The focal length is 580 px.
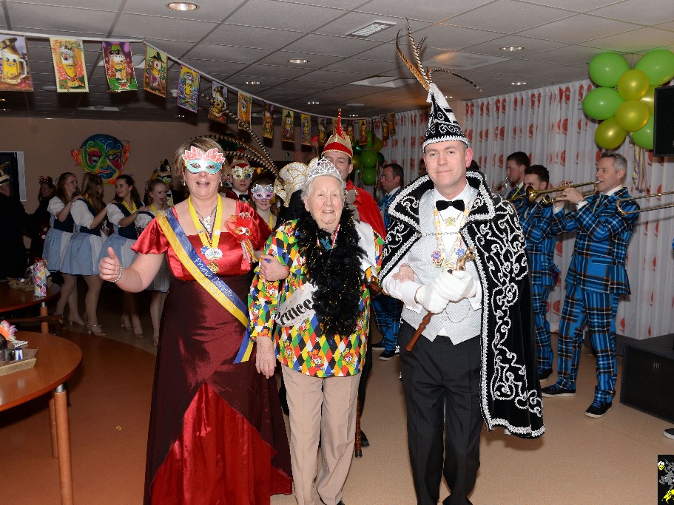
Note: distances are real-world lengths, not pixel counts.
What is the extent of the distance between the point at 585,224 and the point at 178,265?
2.97m

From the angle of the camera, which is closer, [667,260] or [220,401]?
[220,401]

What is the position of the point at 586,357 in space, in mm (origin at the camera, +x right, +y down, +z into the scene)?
(2468, 1040, 5773)

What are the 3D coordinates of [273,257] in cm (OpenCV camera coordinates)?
(-28, 2, 254)

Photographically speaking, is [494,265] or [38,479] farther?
[38,479]

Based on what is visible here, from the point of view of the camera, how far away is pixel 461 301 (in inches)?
94.7

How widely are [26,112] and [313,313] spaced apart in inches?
369

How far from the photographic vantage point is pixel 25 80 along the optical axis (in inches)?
164

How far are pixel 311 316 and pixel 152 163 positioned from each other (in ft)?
31.3

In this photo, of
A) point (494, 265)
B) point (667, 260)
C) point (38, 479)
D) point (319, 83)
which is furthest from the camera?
point (319, 83)

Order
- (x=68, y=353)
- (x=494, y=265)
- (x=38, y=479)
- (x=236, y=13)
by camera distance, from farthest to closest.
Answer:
(x=236, y=13), (x=38, y=479), (x=68, y=353), (x=494, y=265)

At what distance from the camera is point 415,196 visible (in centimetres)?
263

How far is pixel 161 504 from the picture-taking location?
269 centimetres

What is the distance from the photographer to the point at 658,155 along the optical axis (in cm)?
460

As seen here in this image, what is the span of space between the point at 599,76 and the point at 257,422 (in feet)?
13.9

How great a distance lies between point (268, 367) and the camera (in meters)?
2.63

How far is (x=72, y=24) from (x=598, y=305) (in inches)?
171

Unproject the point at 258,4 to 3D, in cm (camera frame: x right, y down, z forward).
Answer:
(-52, -164, 386)

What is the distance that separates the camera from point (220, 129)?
435 inches

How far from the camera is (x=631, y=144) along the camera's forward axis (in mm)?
5792

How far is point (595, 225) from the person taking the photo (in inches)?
163

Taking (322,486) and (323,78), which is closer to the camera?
(322,486)

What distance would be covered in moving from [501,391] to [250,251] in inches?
50.2
